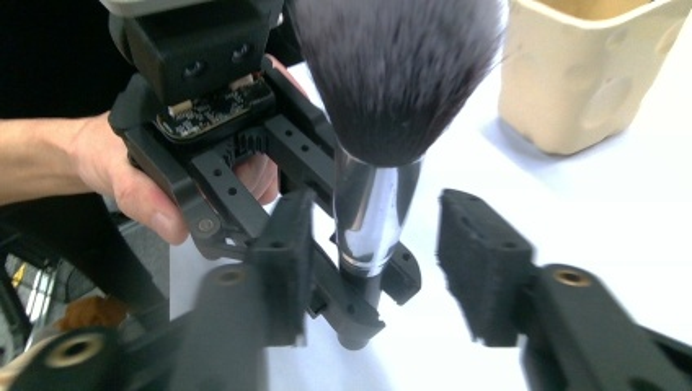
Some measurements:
Need depth of the makeup brush at (384,163) from the camera. Use m. That's 0.069 metres.
What distance separates the spot at (539,303) from the camera? Use m. It's roughly 0.061 metres from the lens.
Length of the straight line joining the spot at (173,160) and the spot at (601,243)? Use m. approx 0.250 metres
how far is it the makeup brush at (384,163) to the spot at (296,367)
Use m. Best guess: 0.195 metres.
If I'm looking through this camera, how far away is the spot at (212,188)? Use m. 0.129 metres, roughly.
How far off is the spot at (532,178) from whoever took this picture? Use m. Estimated at 0.269 metres.
distance camera the spot at (173,160)
Use m. I'd estimate 0.131 metres.
depth of the spot at (296,367)
Use m. Looks like 0.221 metres.
